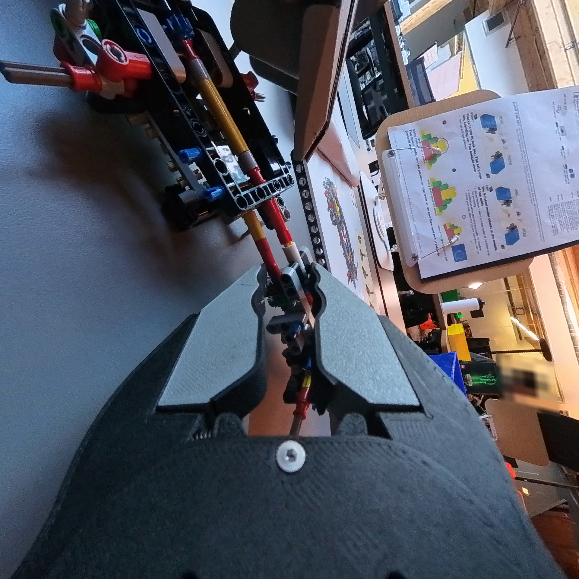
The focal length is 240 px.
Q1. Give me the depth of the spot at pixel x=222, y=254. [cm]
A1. 15.7 centimetres.

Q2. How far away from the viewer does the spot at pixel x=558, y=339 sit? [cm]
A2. 487.1 centimetres.

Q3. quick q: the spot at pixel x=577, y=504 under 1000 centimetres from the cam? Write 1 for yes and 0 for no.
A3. 1

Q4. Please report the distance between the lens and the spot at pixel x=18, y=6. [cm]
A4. 9.5 centimetres.

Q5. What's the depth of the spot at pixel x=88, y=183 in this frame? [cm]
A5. 10.3 centimetres.

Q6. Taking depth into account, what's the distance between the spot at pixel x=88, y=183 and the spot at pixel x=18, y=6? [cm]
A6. 7.0 centimetres.

